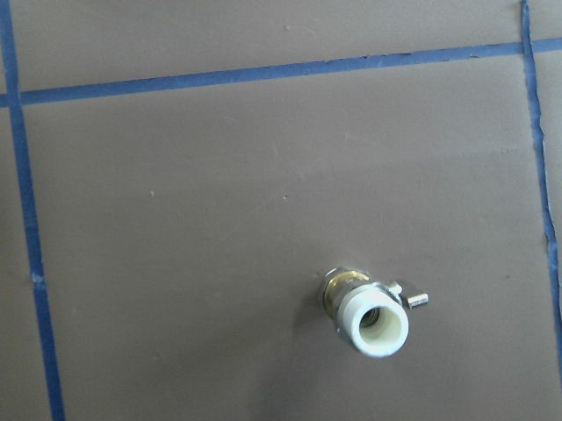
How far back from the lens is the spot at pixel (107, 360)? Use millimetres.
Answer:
Depth: 306 mm.
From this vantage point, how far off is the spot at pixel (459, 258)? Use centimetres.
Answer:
Its depth is about 32.7 cm.
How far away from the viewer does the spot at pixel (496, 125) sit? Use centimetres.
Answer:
I'd estimate 32.8 cm.
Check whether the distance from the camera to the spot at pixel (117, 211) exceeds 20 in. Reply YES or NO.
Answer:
NO
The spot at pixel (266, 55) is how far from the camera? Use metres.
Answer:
The depth is 0.313 m.
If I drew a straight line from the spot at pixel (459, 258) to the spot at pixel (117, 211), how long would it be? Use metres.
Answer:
That's roughly 0.269 m.
